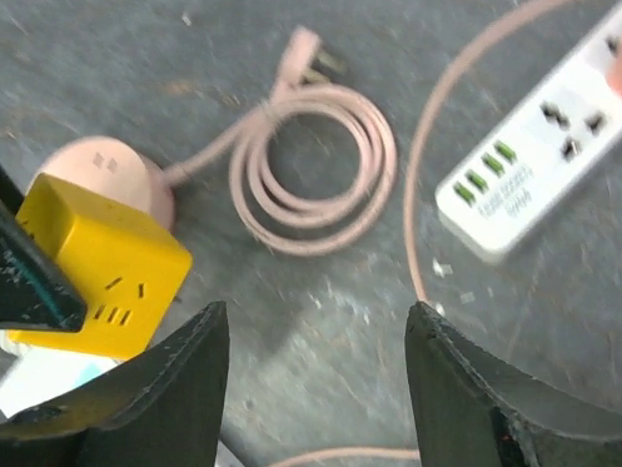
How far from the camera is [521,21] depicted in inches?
13.24

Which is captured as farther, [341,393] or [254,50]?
[254,50]

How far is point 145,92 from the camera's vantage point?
407mm

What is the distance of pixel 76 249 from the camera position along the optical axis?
21.5cm

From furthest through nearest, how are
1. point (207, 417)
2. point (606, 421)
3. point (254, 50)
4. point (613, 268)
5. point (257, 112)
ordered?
1. point (254, 50)
2. point (257, 112)
3. point (613, 268)
4. point (207, 417)
5. point (606, 421)

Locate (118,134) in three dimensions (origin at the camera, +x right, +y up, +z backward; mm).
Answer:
(-142, 73, -404)

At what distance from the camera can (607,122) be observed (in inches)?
10.93

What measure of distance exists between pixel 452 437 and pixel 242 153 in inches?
10.83

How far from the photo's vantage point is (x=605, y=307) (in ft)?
0.924

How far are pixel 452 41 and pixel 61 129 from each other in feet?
0.967

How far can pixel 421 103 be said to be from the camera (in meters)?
0.342

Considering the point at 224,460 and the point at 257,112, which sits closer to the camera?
the point at 224,460

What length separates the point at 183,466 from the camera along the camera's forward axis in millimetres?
99

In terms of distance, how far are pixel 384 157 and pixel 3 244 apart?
215 millimetres

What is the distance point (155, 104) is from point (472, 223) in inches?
9.75

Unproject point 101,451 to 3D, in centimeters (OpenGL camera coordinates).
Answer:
(-2.5, -2.6, -6.3)

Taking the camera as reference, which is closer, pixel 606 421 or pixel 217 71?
pixel 606 421

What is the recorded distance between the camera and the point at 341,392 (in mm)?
310

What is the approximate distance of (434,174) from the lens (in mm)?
327

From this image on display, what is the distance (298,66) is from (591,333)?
0.228m

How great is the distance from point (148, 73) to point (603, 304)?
0.345 metres

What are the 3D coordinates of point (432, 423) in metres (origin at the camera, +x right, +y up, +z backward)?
(0.025, -0.039, -0.110)

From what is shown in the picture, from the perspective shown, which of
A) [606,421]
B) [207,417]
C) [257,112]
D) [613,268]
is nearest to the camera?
[606,421]
